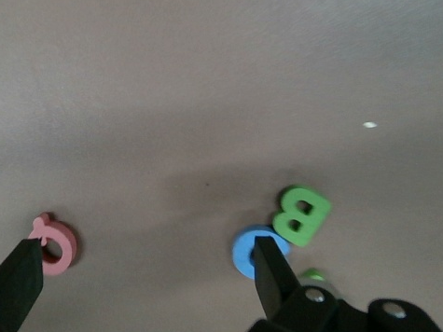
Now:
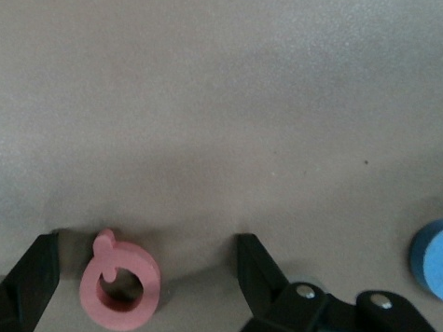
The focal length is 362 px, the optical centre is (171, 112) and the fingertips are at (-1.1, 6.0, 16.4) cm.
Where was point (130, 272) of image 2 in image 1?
[58, 240]
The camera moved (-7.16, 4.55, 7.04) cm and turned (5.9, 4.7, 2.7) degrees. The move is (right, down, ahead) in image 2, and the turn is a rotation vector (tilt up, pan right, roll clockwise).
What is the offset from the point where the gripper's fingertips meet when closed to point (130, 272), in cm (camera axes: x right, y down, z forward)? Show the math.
Match in image 1: (58, 240)
Lens distortion: small
Without the rotation = (58, 240) rotated by (-5.9, -4.7, -2.7) degrees = (26, 295)
Parallax in x = 26 - 130 = -104 px
Pixels from centre = 26 - 171 = -145 px
Depth = (focal length · move right - pixels from centre · move ahead) / parallax = (362 · (-7.16) - (-145) · 7.04) / (-104) = (-2591.92 - (-1020.8)) / (-104) = -1571.12 / (-104) = 15.1 cm
Right of the camera = (x - centre x) · depth / focal length = (130 - 171) · 15.1 / 362 = -1.7 cm
Down from the camera = (y - centre y) · depth / focal length = (272 - 112) · 15.1 / 362 = 6.7 cm
Offset = (right, down, depth) - fingertips = (-1.7, 6.7, 15.1) - (-1.1, 6.0, 16.4) = (-0.6, 0.7, -1.3) cm
Between the fingers? yes
